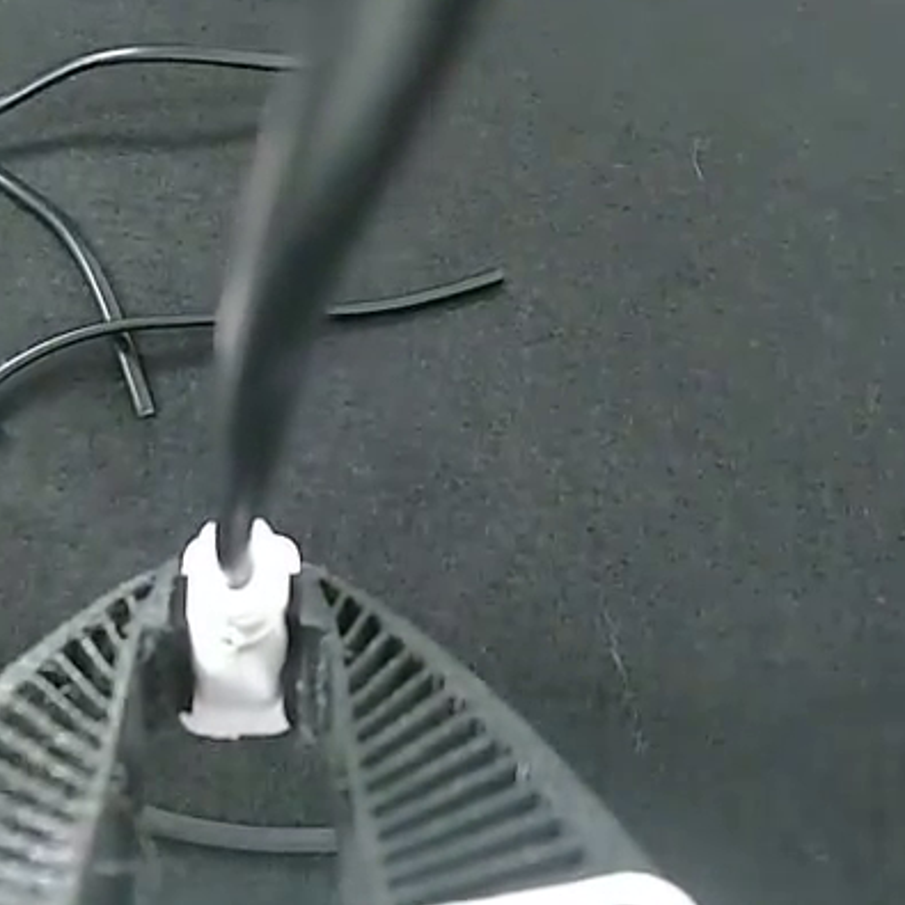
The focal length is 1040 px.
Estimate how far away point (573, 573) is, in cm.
22.1
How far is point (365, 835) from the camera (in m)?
0.088
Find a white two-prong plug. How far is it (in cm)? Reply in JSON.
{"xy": [232, 656], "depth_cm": 12.1}
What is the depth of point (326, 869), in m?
0.194
